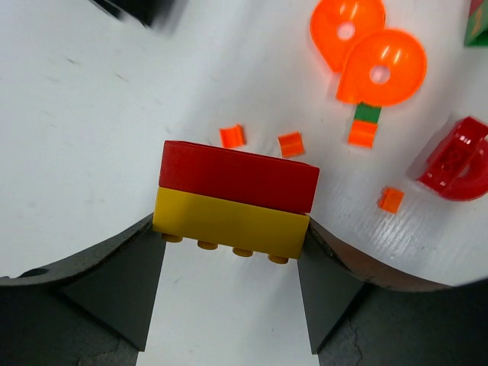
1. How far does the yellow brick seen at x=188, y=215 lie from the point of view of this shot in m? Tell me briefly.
0.121 m from the camera.
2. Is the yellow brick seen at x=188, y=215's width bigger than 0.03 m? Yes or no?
no
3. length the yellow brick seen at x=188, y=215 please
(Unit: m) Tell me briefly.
Probably 0.062 m.
